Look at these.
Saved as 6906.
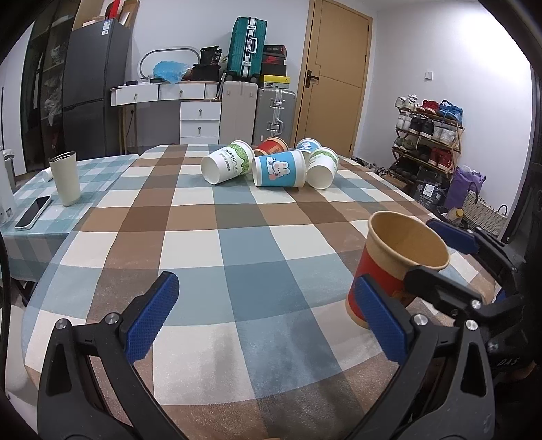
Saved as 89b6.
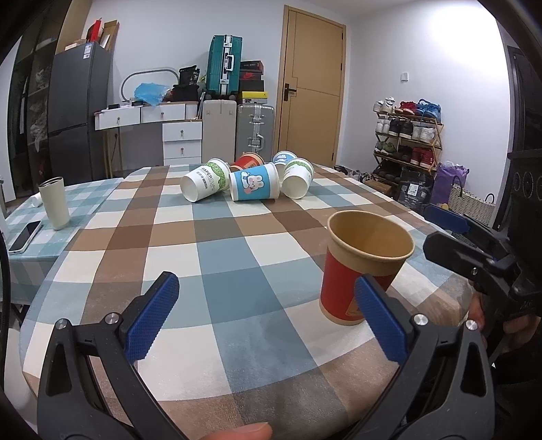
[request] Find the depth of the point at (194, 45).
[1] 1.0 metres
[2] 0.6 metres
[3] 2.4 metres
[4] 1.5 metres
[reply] [4] 1.5 metres
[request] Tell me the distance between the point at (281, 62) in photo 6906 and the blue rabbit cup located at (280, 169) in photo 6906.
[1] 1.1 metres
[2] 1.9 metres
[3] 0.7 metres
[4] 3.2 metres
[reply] [2] 1.9 metres
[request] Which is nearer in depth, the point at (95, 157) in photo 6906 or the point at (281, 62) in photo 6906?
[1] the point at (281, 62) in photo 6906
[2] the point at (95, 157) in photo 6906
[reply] [2] the point at (95, 157) in photo 6906
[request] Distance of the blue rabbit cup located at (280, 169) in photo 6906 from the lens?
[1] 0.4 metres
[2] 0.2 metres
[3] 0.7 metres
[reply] [1] 0.4 metres
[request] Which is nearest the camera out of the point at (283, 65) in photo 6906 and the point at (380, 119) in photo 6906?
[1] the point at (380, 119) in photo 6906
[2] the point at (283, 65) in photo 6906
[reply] [2] the point at (283, 65) in photo 6906
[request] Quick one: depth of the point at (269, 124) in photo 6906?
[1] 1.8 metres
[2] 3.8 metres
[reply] [1] 1.8 metres
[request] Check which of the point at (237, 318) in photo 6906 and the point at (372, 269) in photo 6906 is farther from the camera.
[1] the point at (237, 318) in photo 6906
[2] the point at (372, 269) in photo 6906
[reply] [1] the point at (237, 318) in photo 6906
